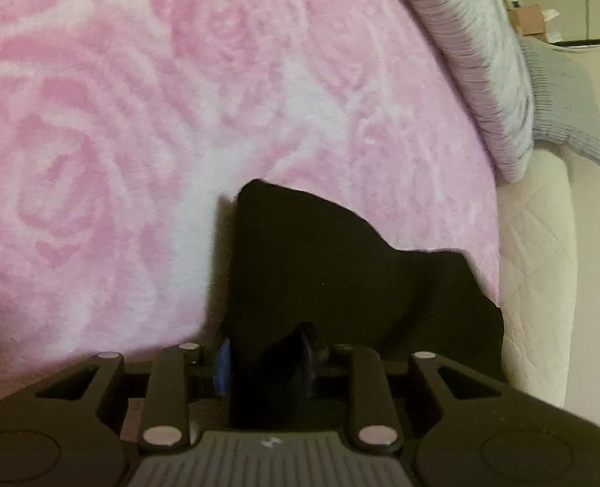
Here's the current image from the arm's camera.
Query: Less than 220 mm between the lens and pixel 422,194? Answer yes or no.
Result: no
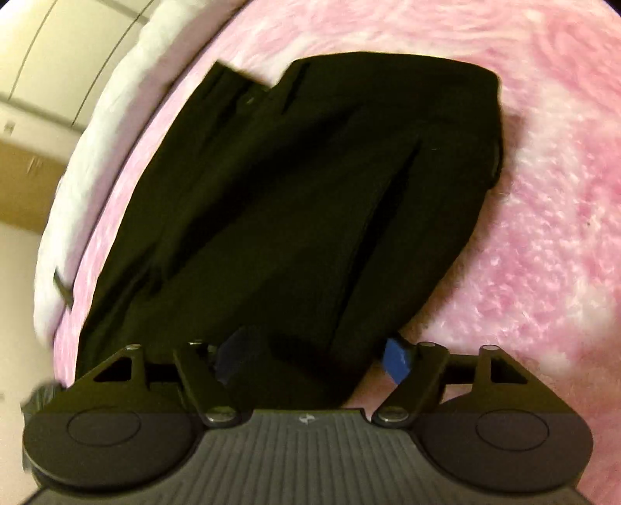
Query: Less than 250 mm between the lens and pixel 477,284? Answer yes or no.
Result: yes
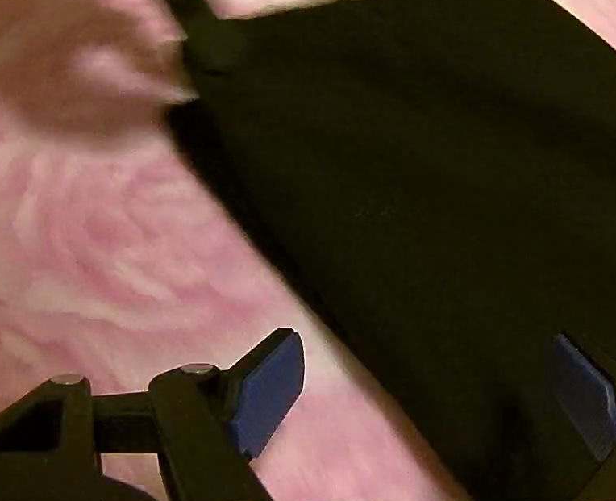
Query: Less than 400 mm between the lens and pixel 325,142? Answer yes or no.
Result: yes
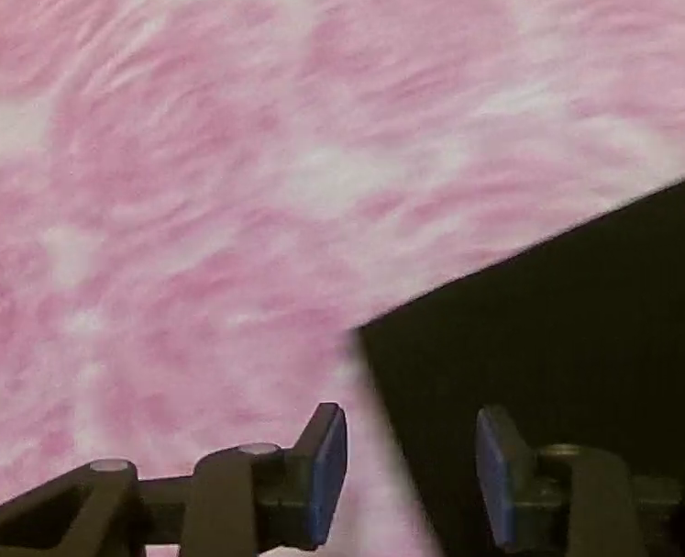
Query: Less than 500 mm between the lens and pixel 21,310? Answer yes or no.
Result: yes
